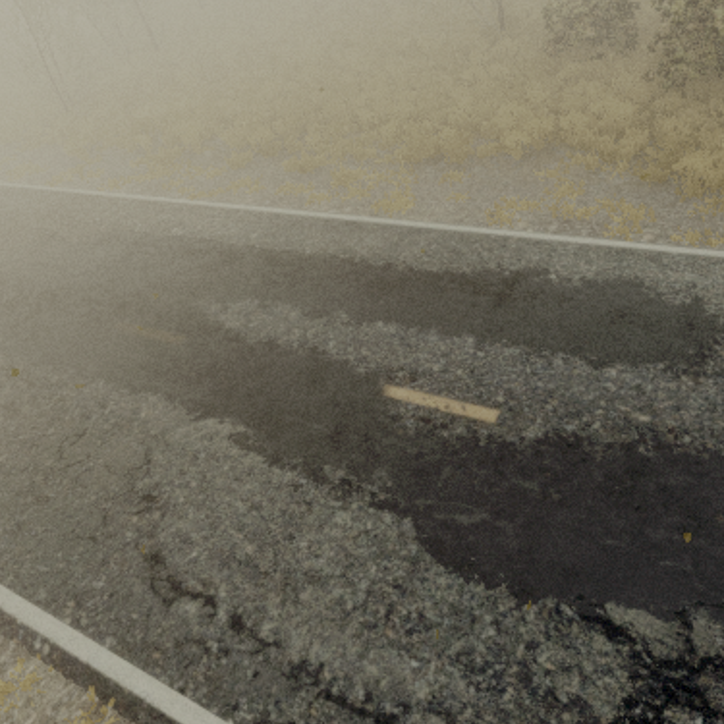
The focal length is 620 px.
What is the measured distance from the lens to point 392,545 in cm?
618

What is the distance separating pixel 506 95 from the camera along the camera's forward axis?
12.9 meters

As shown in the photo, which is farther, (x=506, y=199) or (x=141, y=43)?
(x=141, y=43)

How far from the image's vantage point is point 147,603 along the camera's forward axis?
6.63 meters

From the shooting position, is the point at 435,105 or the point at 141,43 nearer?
the point at 435,105

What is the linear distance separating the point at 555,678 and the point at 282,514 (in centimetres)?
310

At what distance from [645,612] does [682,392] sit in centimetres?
242

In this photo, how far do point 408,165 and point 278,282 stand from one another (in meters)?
4.31

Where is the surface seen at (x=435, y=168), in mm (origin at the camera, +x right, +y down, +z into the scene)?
(1497, -3885, 11943)

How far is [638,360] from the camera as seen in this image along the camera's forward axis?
6.83 meters

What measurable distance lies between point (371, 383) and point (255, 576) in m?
2.52

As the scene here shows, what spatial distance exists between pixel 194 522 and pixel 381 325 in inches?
131

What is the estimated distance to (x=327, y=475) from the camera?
22.9 ft

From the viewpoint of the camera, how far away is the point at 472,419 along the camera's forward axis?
691 cm

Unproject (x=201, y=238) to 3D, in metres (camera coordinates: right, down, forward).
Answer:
(-2.93, -2.36, 11.80)

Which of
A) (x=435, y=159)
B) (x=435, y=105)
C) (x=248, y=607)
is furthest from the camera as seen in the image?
(x=435, y=105)

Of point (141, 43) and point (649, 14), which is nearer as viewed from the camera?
point (649, 14)

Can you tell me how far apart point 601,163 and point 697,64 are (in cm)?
279

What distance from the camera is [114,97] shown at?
1966cm

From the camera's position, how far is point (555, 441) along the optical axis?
6400 millimetres

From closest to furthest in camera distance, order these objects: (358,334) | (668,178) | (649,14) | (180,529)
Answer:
(180,529) < (358,334) < (668,178) < (649,14)

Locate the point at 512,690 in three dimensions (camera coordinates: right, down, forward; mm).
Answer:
(1212, 2548, 5029)

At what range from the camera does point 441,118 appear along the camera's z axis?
1357cm
